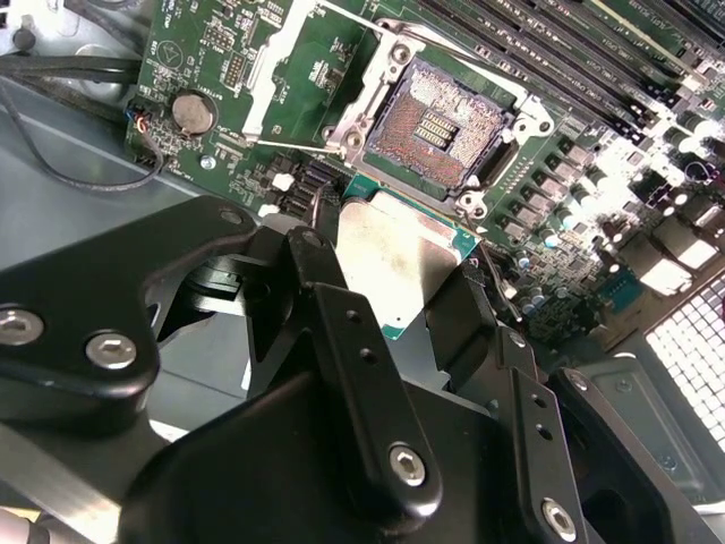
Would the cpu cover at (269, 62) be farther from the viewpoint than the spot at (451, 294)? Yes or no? yes
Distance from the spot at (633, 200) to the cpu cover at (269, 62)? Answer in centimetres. 20.9cm
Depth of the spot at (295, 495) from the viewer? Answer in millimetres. 61mm
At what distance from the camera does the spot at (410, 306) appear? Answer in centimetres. 15.1cm
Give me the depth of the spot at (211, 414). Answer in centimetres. 15.0cm
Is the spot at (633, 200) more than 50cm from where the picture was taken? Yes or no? no
